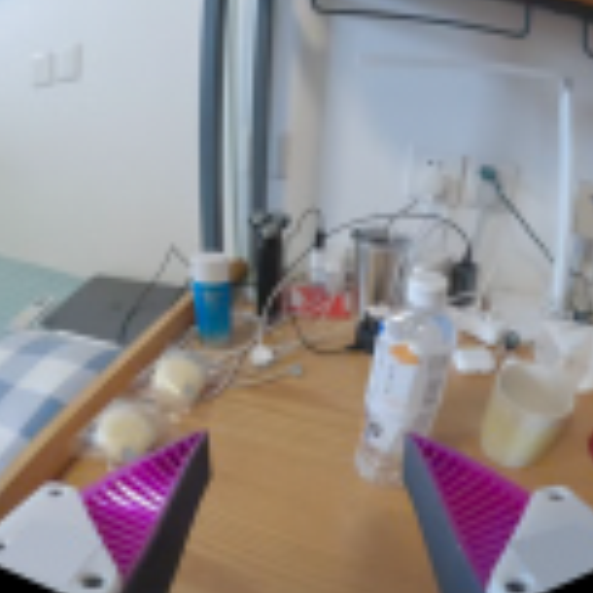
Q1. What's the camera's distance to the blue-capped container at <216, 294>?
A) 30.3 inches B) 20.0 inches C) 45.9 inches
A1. B) 20.0 inches

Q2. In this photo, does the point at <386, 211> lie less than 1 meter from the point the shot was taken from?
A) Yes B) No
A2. A) Yes

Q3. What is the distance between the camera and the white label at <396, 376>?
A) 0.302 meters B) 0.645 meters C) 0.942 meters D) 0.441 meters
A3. A) 0.302 meters

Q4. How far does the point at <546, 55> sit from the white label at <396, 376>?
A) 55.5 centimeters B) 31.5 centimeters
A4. A) 55.5 centimeters

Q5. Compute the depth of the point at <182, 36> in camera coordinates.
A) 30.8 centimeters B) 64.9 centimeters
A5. B) 64.9 centimeters

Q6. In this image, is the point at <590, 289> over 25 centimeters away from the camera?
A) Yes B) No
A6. A) Yes

